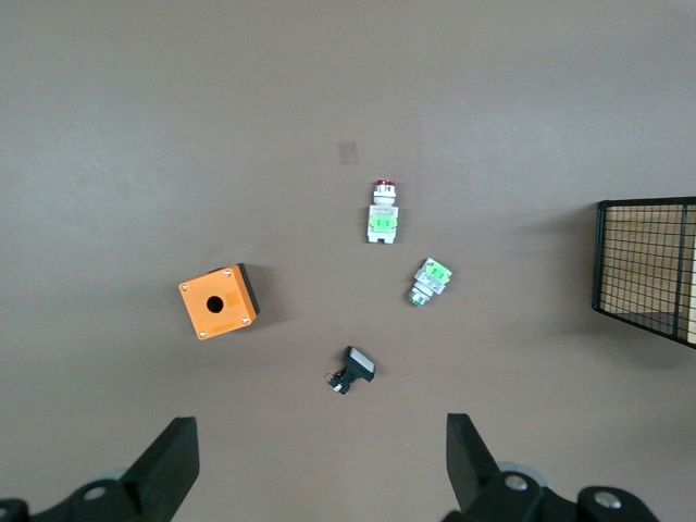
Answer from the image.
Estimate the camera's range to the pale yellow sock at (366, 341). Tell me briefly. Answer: This photo doesn't show any pale yellow sock.
